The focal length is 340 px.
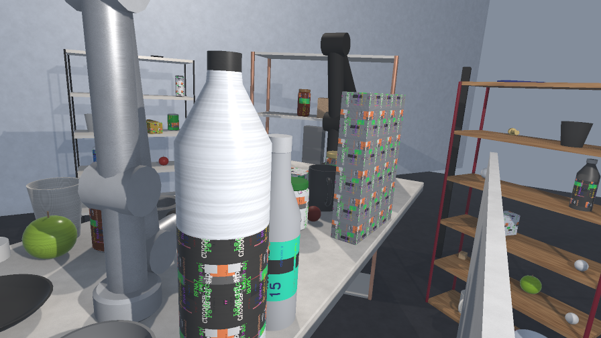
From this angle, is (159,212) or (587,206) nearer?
(159,212)

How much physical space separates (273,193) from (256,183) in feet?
0.289

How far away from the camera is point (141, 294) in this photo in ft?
1.348

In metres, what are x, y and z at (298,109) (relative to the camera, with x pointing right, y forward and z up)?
(-0.008, 1.718, 0.296)

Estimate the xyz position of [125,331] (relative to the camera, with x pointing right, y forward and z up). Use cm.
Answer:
(-17.8, 35.2, -16.6)

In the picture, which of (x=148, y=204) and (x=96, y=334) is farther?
(x=148, y=204)

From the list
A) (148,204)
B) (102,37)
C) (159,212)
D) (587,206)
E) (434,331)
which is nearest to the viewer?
(102,37)

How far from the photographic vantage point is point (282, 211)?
38.4cm

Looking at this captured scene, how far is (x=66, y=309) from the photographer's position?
0.430 meters

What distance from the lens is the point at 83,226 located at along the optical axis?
0.673m

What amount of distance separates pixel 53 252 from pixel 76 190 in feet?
0.375

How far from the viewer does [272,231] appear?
38.3cm

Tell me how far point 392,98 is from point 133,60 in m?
0.475

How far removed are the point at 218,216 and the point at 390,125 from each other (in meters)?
0.496

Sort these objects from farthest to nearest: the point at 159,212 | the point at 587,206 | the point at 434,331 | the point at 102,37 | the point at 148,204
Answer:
the point at 434,331 > the point at 587,206 > the point at 159,212 > the point at 148,204 > the point at 102,37

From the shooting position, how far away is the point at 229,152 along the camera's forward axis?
0.278m

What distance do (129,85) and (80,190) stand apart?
0.130 m

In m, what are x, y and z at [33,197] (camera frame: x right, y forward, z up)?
(-0.441, 0.569, -0.047)

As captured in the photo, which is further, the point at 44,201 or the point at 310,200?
the point at 310,200

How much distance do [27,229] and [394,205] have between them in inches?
29.92

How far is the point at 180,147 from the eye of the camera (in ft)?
0.938

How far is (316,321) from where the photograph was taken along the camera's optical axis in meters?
0.456

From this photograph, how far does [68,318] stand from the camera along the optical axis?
41.5cm
